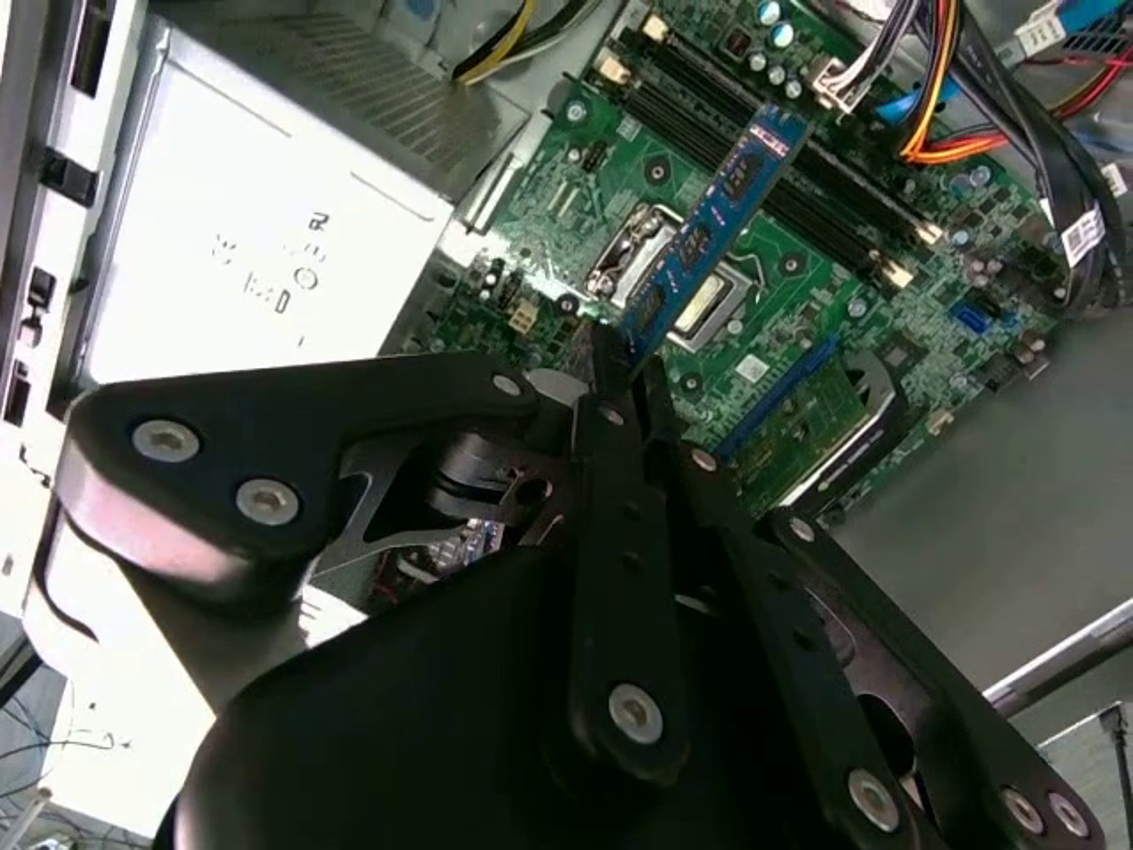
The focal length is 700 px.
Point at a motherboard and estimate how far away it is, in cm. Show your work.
Pixel: (878, 296)
Opposite edges: (544, 139), (960, 409)
Size in the image = √((960 - 544)² + (409 - 139)²) = 496 px
Actual size ≈ 24.3 cm
Distance from the camera = focal length · actual size / size in the image = 700 · 24.3 / 496 = 34.3 cm
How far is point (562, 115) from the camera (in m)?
0.30
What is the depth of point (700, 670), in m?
0.09
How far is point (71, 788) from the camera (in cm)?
179.2
